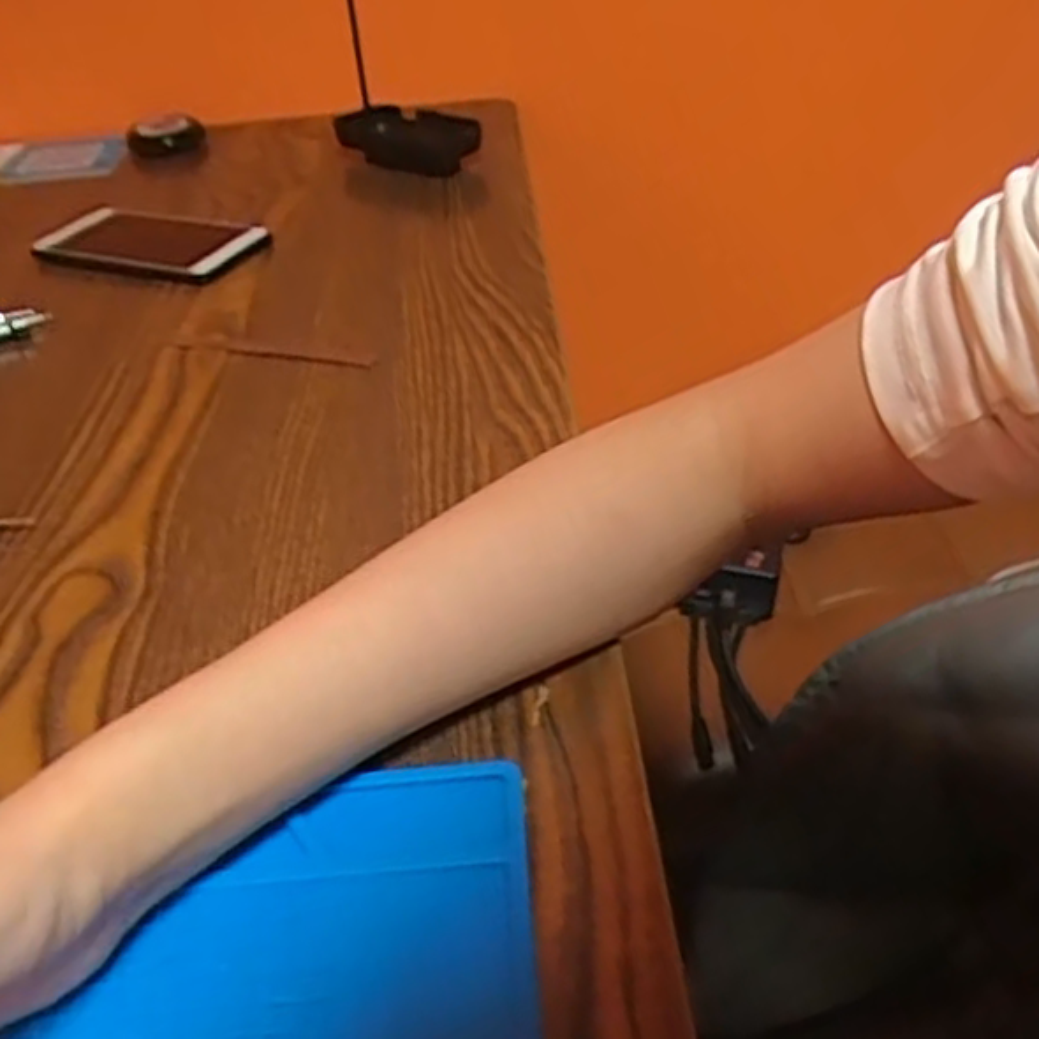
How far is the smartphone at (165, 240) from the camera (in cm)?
65.8
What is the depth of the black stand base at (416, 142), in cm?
74.9
